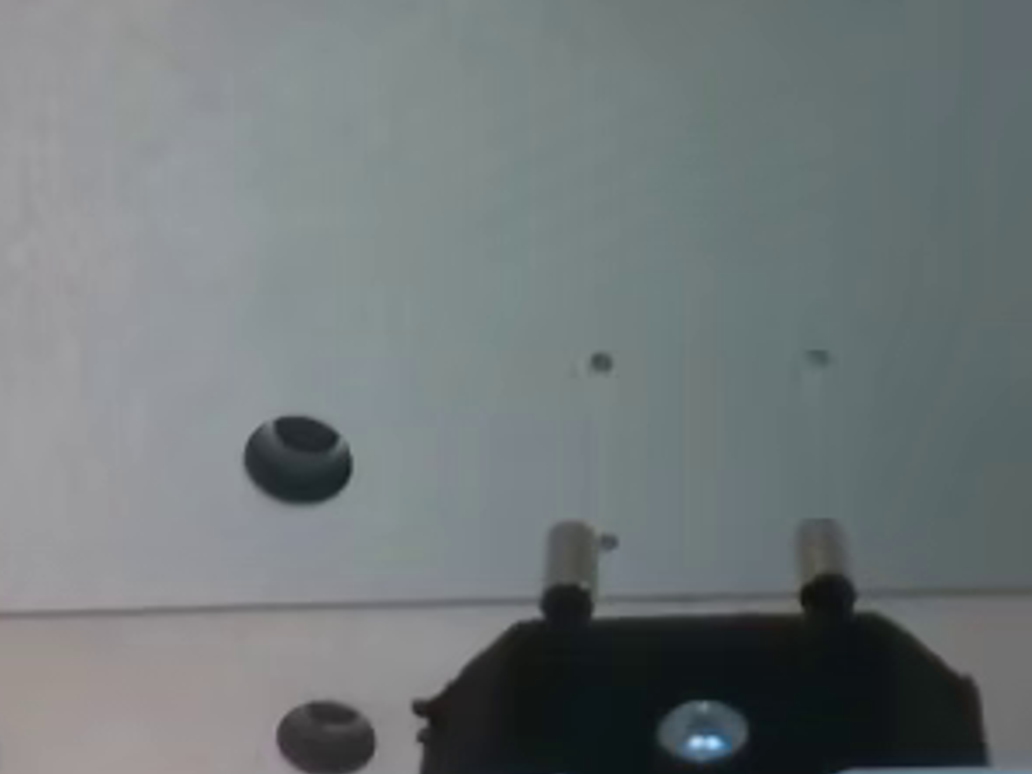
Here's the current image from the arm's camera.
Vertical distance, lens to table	30.7 centimetres
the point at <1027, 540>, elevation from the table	0.0 centimetres
